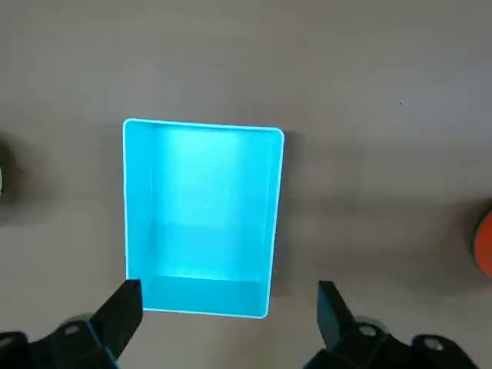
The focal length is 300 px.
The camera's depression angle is 79 degrees.
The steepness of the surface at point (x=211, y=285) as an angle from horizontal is 84 degrees.
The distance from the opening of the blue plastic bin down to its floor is 3.8 inches.
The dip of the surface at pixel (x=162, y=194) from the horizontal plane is 1 degree.
